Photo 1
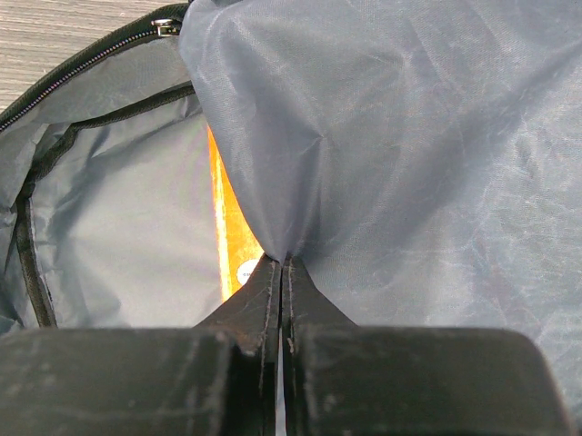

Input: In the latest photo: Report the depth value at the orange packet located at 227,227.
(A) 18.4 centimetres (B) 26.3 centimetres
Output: (B) 26.3 centimetres
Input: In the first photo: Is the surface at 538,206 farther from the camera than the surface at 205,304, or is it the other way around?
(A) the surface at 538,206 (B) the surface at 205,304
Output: (B) the surface at 205,304
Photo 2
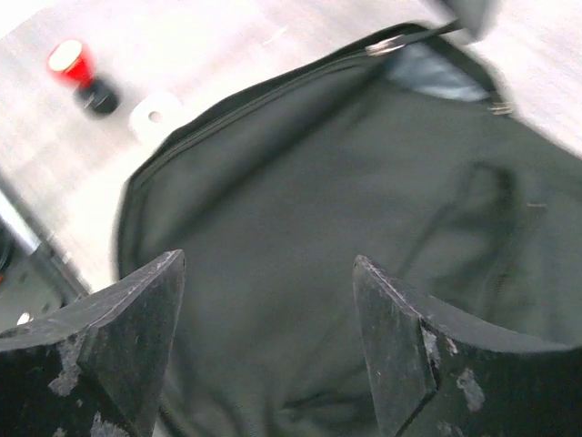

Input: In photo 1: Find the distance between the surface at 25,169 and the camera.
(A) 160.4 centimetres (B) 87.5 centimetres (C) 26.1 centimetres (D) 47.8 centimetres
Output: (C) 26.1 centimetres
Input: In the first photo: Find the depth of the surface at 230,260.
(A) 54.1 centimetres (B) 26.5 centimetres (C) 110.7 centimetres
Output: (B) 26.5 centimetres
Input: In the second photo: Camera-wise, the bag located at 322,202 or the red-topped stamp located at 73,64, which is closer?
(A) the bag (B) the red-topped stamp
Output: (A) the bag
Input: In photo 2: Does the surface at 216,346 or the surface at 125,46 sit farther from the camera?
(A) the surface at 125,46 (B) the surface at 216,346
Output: (A) the surface at 125,46
